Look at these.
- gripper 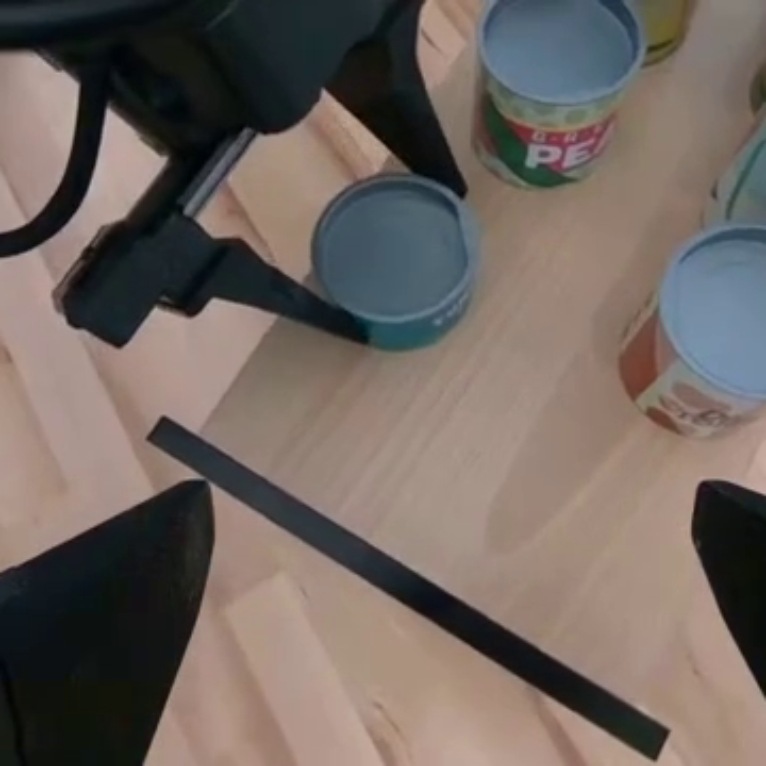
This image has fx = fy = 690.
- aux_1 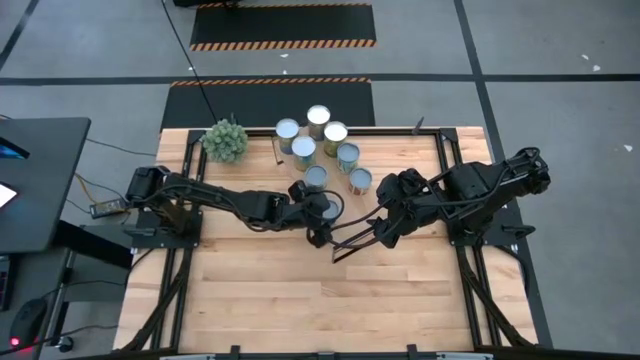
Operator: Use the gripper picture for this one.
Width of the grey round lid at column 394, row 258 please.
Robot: 6.4 cm
